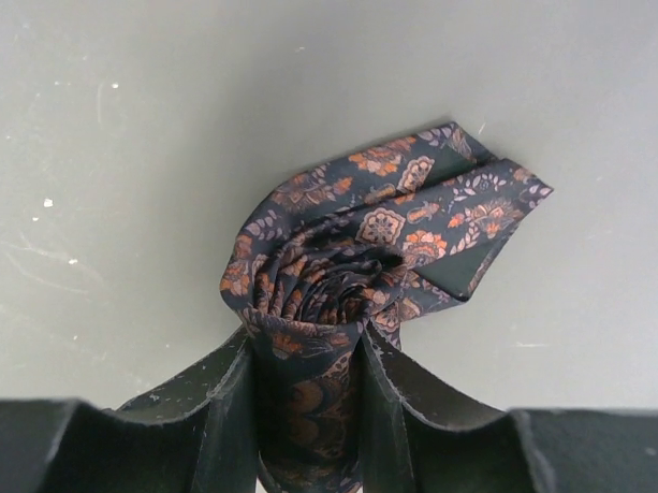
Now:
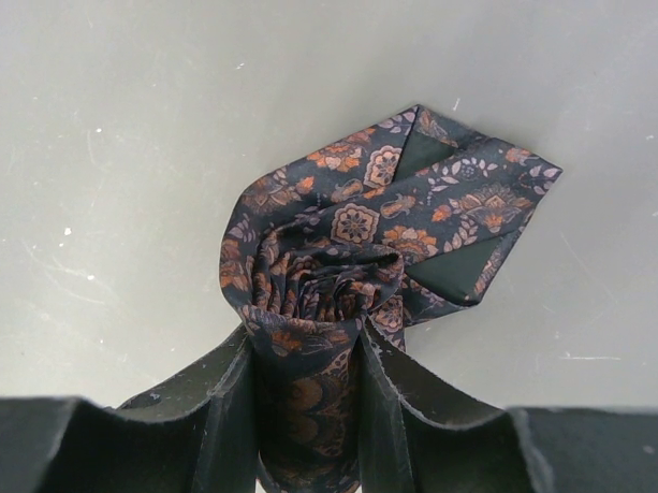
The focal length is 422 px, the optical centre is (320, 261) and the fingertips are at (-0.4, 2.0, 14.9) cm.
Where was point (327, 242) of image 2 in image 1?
[351, 242]
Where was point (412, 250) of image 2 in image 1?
[426, 253]
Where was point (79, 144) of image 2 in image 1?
[85, 98]
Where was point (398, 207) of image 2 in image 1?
[423, 213]
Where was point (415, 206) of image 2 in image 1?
[437, 213]
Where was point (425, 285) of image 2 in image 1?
[434, 283]
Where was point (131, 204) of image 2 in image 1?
[143, 180]
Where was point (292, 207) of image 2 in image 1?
[325, 207]
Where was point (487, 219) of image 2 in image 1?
[488, 227]
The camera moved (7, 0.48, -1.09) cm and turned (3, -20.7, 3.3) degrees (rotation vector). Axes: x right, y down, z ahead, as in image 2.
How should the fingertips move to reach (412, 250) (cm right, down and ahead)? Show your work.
Same point in image 1: (426, 253)
Lens distortion: small
Without the rotation = (426, 253) rotated by (-3, 20.7, -3.3) degrees = (613, 264)
Shift in x = 613 - 412 = 201 px
Pixels from centre = 613 - 320 = 293 px
Depth = (focal length · move right - pixels from centre · move ahead) / shift = (422 · 7 - 293 · (-1.09)) / 201 = (2954 - (-319.37)) / 201 = 3273.37 / 201 = 16.3 cm
Right of the camera = (x - centre x) · depth / focal length = (412 - 320) · 16.3 / 422 = 3.6 cm
Down from the camera = (y - centre y) · depth / focal length = (250 - 261) · 16.3 / 422 = -0.4 cm
From the fingertips = (right, down, depth) - fingertips = (3.6, -0.4, 16.3) - (-0.4, 2.0, 14.9) = (4.0, -2.4, 1.4) cm
Would the fingertips close on that exact spot? no
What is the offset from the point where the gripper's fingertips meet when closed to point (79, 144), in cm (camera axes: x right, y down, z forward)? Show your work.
Same point in image 1: (85, 98)
Lens distortion: small
Without the rotation = (85, 98) rotated by (-3, 20.7, -3.3) degrees = (253, 148)
Shift in x = 253 - 79 = 174 px
Pixels from centre = 253 - 320 = -67 px
Depth = (focal length · move right - pixels from centre · move ahead) / shift = (422 · 7 - (-67) · (-1.09)) / 174 = (2954 - 73.03) / 174 = 2880.97 / 174 = 16.6 cm
Right of the camera ≈ -9.6 cm
Down from the camera ≈ -4.7 cm
From the fingertips = (right, down, depth) - fingertips = (-9.6, -4.7, 16.6) - (-0.4, 2.0, 14.9) = (-9.2, -6.7, 1.7) cm
Would the fingertips close on that exact spot? no
